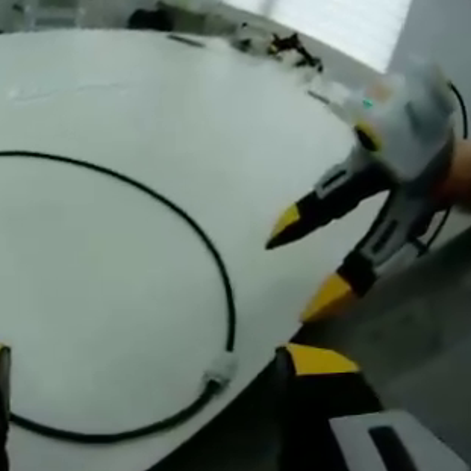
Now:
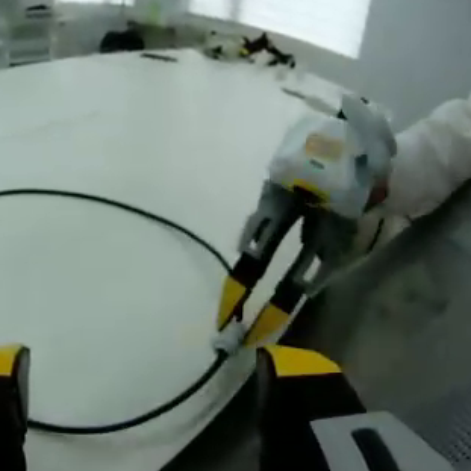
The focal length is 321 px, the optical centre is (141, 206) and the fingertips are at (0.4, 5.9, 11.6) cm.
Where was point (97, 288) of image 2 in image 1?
[95, 269]
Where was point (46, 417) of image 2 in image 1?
[27, 414]
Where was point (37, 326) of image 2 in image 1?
[23, 301]
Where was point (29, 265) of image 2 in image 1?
[24, 234]
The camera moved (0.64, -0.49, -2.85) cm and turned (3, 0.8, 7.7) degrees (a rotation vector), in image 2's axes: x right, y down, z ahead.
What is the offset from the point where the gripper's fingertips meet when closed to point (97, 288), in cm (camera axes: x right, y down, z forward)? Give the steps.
Same point in image 1: (95, 269)
Lens distortion: small
With the camera's turn undone = (95, 269) rotated by (-3, -0.8, -7.7) degrees = (100, 293)
Shift in y = 293 - 288 = 5 px, too small to triangulate
Depth ≈ 32.2 cm
Right of the camera ≈ -4.5 cm
Down from the camera ≈ 8.4 cm
Offset = (right, down, depth) - fingertips = (-4.5, 8.4, 32.2) - (0.4, 5.9, 11.6) = (-4.9, 2.5, 20.6) cm
Is that point where the fingertips would close? no
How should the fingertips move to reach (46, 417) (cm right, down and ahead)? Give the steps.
Same point in image 1: (27, 414)
Lens distortion: too large to triangulate
Depth ≈ 20.7 cm
Right of the camera ≈ -7.5 cm
Down from the camera ≈ 16.7 cm
Offset = (right, down, depth) - fingertips = (-7.5, 16.7, 20.7) - (0.4, 5.9, 11.6) = (-7.9, 10.8, 9.1) cm
Is that point where the fingertips would close? no
